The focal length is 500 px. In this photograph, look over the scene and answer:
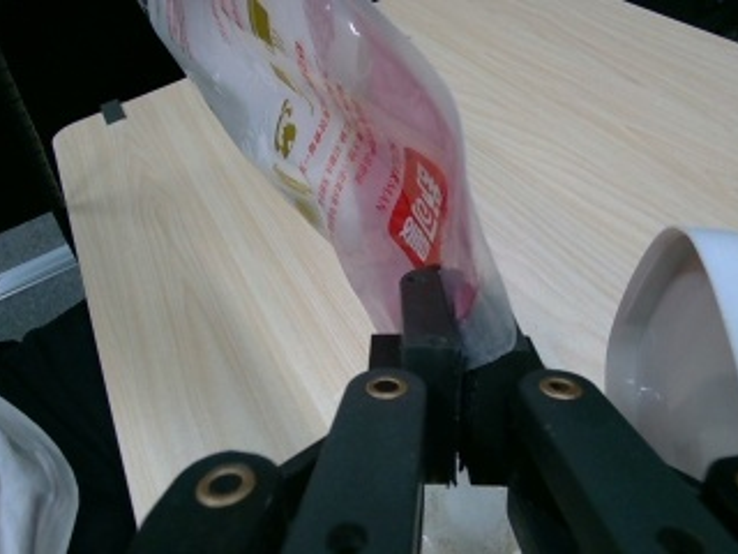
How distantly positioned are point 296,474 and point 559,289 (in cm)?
27.4

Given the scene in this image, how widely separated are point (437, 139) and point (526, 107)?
1.263 feet

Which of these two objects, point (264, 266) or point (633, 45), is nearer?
point (264, 266)

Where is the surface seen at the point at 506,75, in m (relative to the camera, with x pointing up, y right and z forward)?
(0.194, 0.132, 0.474)

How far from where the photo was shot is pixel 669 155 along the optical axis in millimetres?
367

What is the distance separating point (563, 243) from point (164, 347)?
0.274 meters

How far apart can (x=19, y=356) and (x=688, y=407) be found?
1.664 feet

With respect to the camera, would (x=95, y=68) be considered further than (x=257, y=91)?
Yes

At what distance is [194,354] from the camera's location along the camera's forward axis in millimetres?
329

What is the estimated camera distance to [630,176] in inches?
14.19

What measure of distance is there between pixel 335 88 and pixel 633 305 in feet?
0.324

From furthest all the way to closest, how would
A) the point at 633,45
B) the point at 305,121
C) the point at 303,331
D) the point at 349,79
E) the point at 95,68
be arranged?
1. the point at 95,68
2. the point at 633,45
3. the point at 303,331
4. the point at 305,121
5. the point at 349,79

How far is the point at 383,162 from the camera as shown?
117 mm

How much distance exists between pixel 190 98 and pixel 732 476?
58.3 centimetres

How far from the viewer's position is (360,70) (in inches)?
4.04

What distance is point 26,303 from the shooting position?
4.154ft

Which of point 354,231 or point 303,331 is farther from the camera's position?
point 303,331

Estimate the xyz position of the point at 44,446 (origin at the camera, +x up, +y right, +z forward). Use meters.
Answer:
(-0.119, -0.226, 0.364)

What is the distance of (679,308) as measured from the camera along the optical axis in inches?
4.71

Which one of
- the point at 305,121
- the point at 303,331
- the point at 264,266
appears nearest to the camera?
the point at 305,121

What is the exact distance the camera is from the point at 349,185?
0.446 ft

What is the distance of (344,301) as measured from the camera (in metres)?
0.335

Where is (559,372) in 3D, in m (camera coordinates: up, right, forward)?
(-0.015, 0.030, 0.077)
